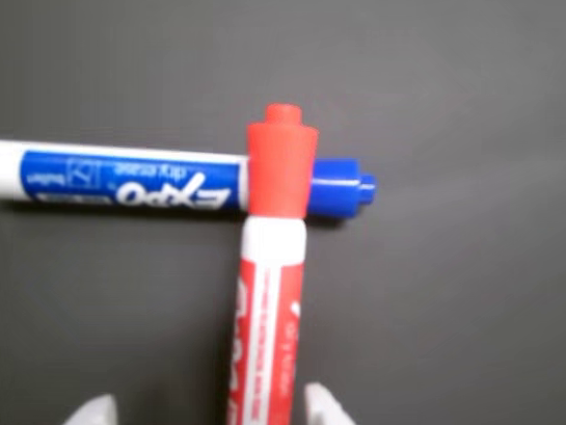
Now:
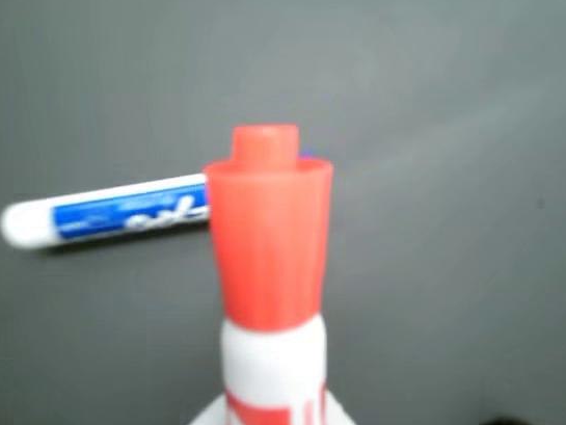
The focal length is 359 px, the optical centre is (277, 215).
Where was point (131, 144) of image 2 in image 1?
[140, 102]
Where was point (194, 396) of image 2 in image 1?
[145, 416]
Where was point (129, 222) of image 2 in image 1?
[118, 190]
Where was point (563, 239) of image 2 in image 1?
out of view
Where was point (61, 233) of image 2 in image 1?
[25, 183]
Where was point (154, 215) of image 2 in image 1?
[152, 188]
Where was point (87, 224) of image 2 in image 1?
[62, 181]
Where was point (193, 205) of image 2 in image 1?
[203, 186]
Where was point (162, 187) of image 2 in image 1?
[170, 157]
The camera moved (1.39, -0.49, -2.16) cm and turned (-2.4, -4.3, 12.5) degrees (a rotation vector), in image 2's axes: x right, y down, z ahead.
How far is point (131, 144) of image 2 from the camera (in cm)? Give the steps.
Same point in image 1: (140, 102)
Lens distortion: small
Corrected for the turn = (140, 102) rotated by (2.4, 4.3, -12.5) degrees = (146, 118)
Parallax in y = 118 - 144 = -26 px
Pixels from centre = 118 - 215 = -97 px
Depth = (focal length × move down - pixels from centre × move ahead) / parallax = (359 × (-0.49) - (-97) × (-2.16)) / (-26) = (-175.91 - 209.52) / (-26) = -385.43 / (-26) = 14.8 cm
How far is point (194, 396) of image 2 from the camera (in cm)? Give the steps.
Same point in image 1: (145, 416)
Lens distortion: small
Corrected for the turn = (145, 416) rotated by (2.4, 4.3, -12.5) degrees = (220, 413)
Parallax in x = 220 - 194 = 26 px
Pixels from centre = 220 - 277 = -57 px
Depth = (focal length × move right - pixels from centre × move ahead) / parallax = (359 × 1.39 - (-57) × (-2.16)) / 26 = (499.01 - 123.12) / 26 = 375.89 / 26 = 14.5 cm
